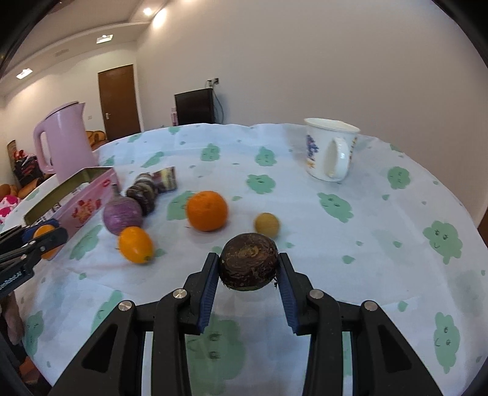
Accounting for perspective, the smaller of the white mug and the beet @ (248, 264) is the beet.
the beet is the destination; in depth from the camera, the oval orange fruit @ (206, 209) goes closer
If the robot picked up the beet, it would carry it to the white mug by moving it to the right in the frame.
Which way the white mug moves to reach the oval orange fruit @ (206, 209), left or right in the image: left.
